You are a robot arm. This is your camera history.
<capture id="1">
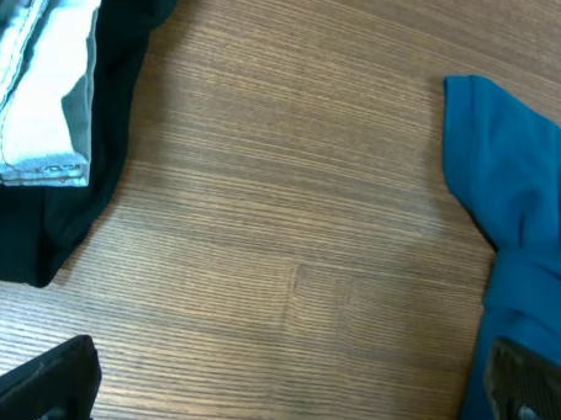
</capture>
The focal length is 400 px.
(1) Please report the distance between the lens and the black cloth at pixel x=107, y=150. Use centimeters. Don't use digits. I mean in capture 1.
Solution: twenty-one centimetres
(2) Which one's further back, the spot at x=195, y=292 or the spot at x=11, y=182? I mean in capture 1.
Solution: the spot at x=195, y=292
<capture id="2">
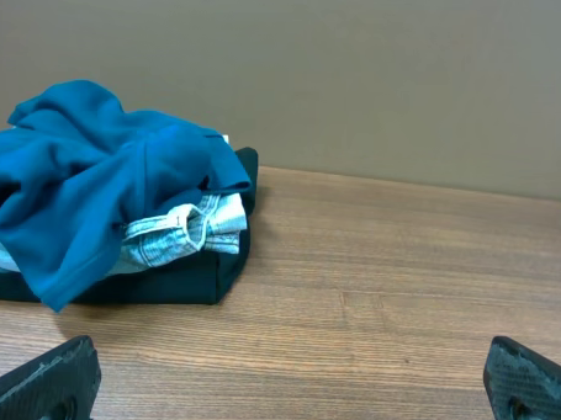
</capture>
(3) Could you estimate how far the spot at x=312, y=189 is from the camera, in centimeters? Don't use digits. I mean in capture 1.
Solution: twenty-six centimetres
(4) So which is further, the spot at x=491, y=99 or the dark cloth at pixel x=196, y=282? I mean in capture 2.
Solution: the spot at x=491, y=99
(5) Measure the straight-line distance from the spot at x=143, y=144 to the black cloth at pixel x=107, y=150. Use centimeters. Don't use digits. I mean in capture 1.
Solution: three centimetres
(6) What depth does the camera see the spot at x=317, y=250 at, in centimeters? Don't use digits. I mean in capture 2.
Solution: forty-four centimetres
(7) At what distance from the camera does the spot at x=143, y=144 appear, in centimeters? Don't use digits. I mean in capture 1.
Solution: twenty-four centimetres
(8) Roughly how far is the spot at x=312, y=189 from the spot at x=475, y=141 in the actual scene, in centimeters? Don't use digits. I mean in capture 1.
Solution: twelve centimetres
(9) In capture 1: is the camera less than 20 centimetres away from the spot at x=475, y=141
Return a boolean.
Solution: false
